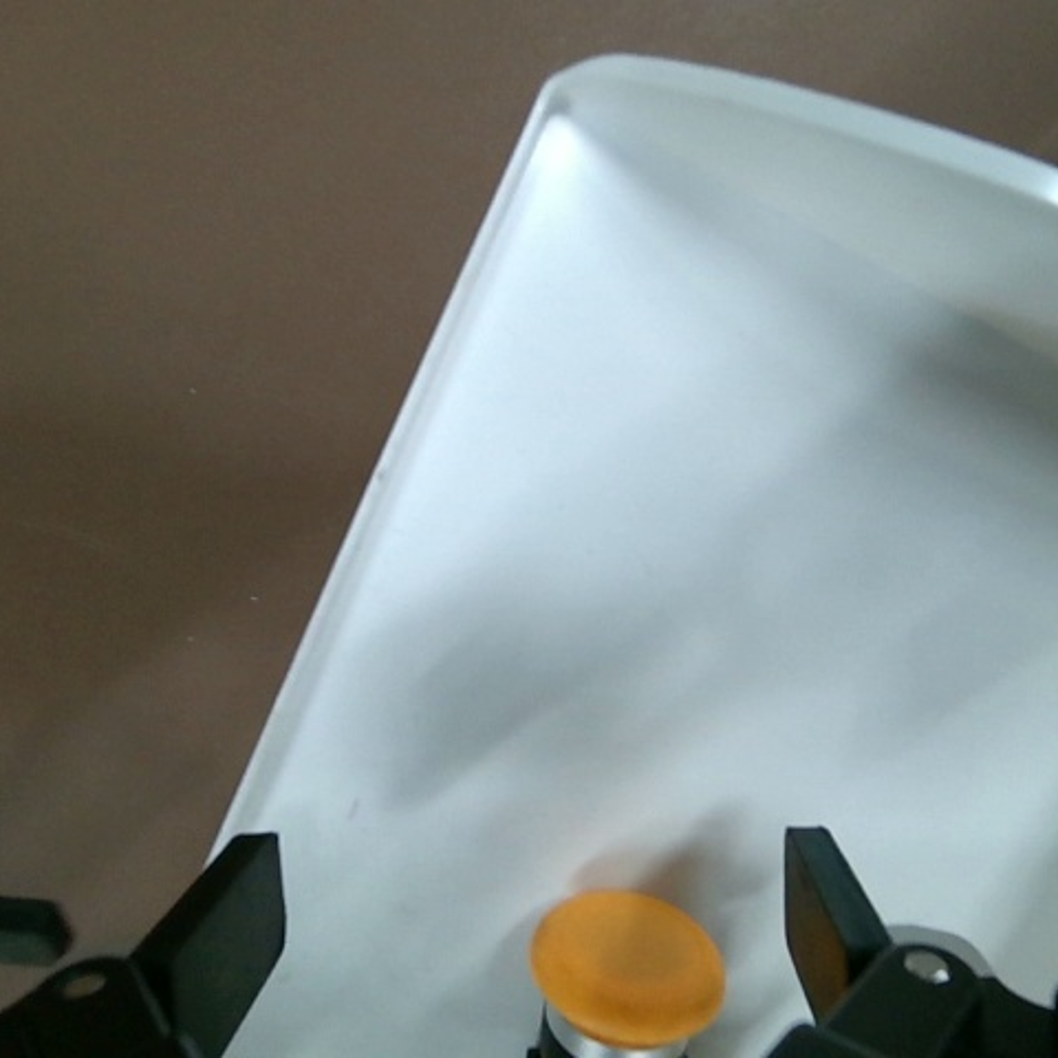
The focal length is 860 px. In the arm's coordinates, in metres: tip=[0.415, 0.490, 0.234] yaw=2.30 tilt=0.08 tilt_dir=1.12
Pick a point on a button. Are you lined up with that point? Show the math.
Button: pixel (624, 968)
Spot straight below the gripper: (535, 792)
Gap right in the picture ≈ 0.017 m
Gap up in the picture ≈ -0.023 m
Picture right, in the arm's axes = (cos(yaw), sin(yaw)) = (cos(2.30), sin(2.30)) = (-0.666, 0.746)
Picture up, in the arm's axes = (-sin(yaw), cos(yaw)) = (-0.746, -0.666)
Move = gap right * picture right + gap up * picture up = 0.017 * (-0.666, 0.746) + (-0.023) * (-0.746, -0.666) = (0.006, 0.028) m
Target = tip + move = (0.415, 0.490) + (0.006, 0.028) = (0.421, 0.518) m
Distance to move = sqrt(0.006^2 + 0.028^2) = 0.029 m
Lined up (within 0.02 m)? 0.029 >= 0.02, so no
